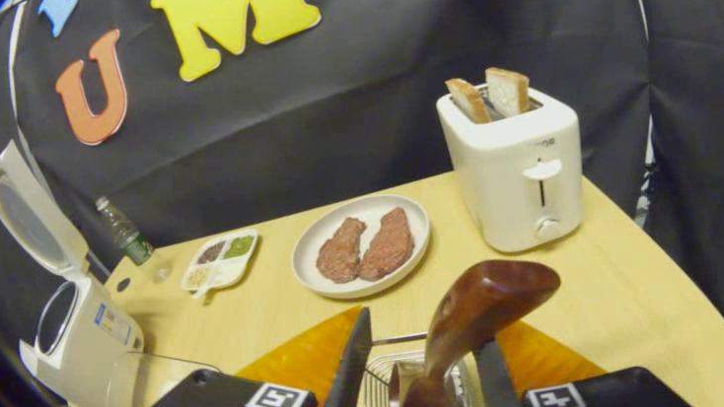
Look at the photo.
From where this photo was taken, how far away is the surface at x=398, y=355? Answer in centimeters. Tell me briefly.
Measured from the camera, the surface at x=398, y=355 is 27.2 cm away.
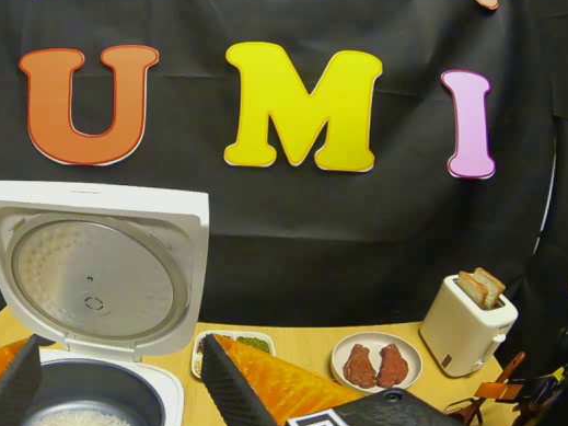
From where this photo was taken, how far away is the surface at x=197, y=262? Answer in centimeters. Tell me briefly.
Measured from the camera, the surface at x=197, y=262 is 29.0 cm away.
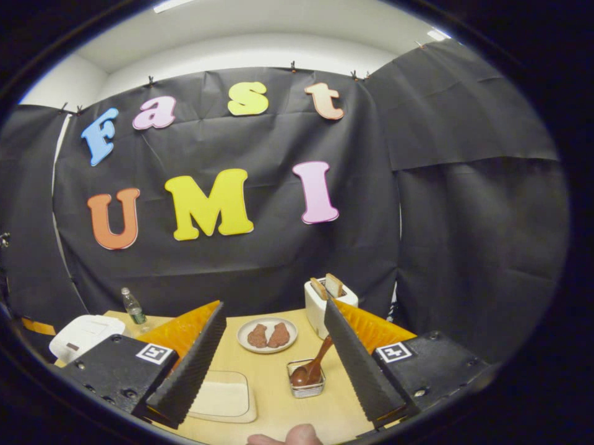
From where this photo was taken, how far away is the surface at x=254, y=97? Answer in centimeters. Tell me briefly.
Measured from the camera, the surface at x=254, y=97 is 80.7 cm away.
